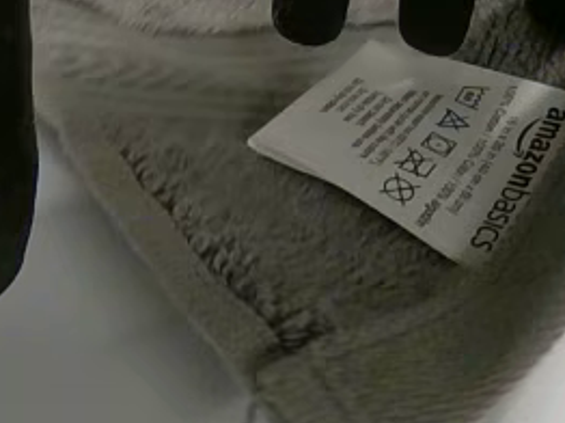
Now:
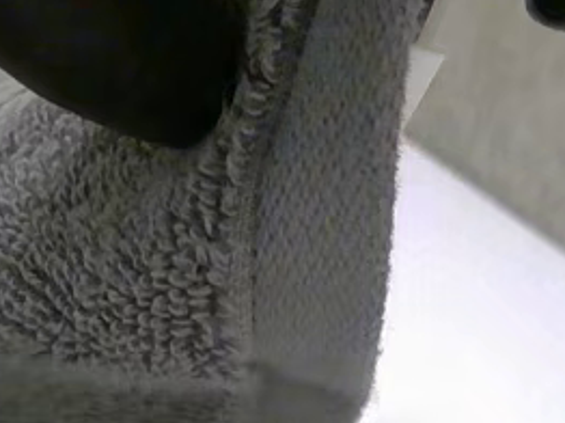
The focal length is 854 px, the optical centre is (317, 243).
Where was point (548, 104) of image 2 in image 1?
out of view
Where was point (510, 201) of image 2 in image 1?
out of view
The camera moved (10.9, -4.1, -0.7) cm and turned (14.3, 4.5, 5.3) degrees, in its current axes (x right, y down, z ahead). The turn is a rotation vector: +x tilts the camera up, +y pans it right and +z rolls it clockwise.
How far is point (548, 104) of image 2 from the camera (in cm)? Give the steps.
Match in image 1: out of view, so can't triangulate
Estimated depth ~ 61.7 cm
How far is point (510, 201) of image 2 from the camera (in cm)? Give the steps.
Match in image 1: out of view, so can't triangulate
Estimated depth ~ 64.1 cm
